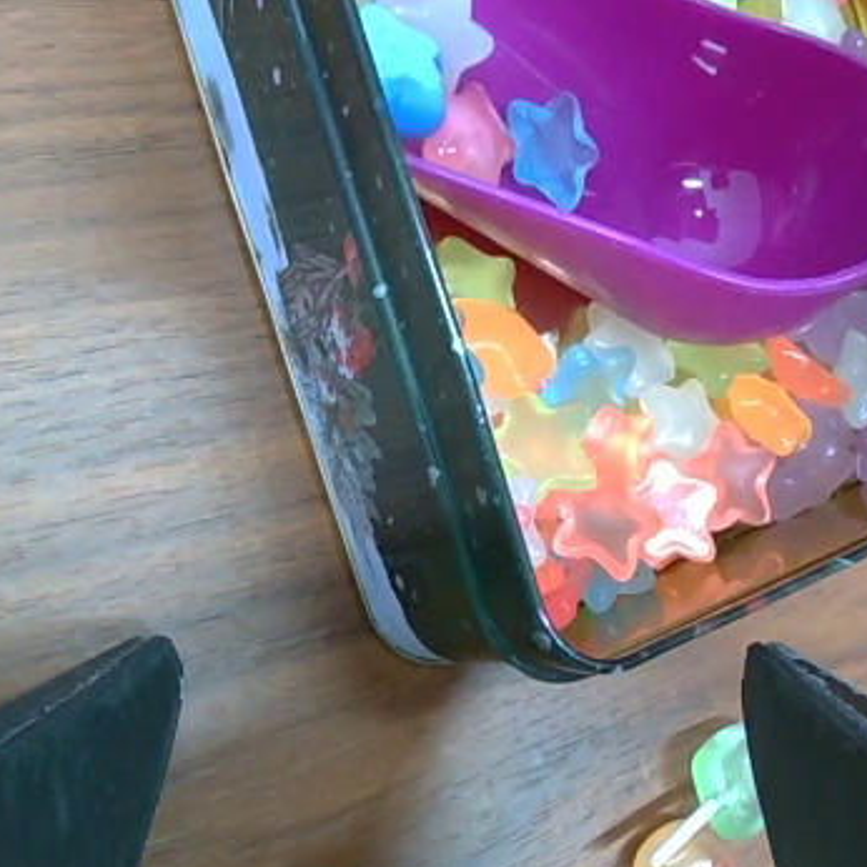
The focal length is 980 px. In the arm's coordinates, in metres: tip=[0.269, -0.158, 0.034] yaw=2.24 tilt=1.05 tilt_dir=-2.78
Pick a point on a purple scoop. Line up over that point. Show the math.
Purple scoop: pixel (778, 179)
Where the gripper would land: (458, 668)
Gap right in the picture ~ 0.059 m
Gap up in the picture ~ 0.089 m
Picture right, in the arm's axes = (cos(yaw), sin(yaw)) = (cos(2.24), sin(2.24)) = (-0.620, 0.784)
Picture up, in the arm's axes = (-sin(yaw), cos(yaw)) = (-0.784, -0.620)
Move = gap right * picture right + gap up * picture up = 0.059 * (-0.620, 0.784) + 0.089 * (-0.784, -0.620) = (-0.106, -0.009) m
Target = tip + move = (0.269, -0.158) + (-0.106, -0.009) = (0.163, -0.167) m
Length of the move = sqrt((-0.106)**2 + (-0.009)**2) = 0.106 m
Lined up before the move (within 0.02 m)? 0.106 >= 0.02, so no
